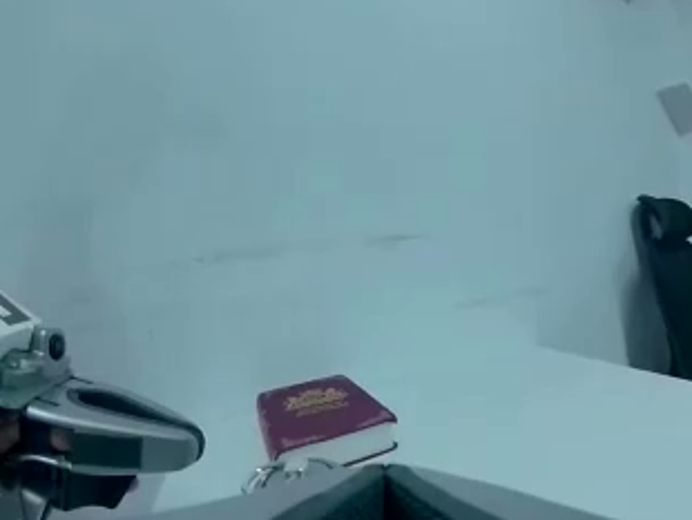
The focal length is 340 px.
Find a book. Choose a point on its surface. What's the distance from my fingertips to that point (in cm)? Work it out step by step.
Where the fingertips would meet: at (363, 460), depth: about 10.7 cm
Book: at (327, 418), depth: about 44.4 cm
Ahead = object depth - fingertip depth = 44.4 - 10.7 = 33.7 cm
Right of the fingertips: about -7.1 cm
Down from the fingertips: about 10.6 cm
Straight-line distance = sqrt(ahead^2 + right^2 + down^2) = sqrt(33.7^2 + (-7.1)^2 + 10.6^2) = 36.0 cm
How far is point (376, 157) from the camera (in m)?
0.653
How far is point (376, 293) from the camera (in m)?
0.668
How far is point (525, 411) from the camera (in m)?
0.495
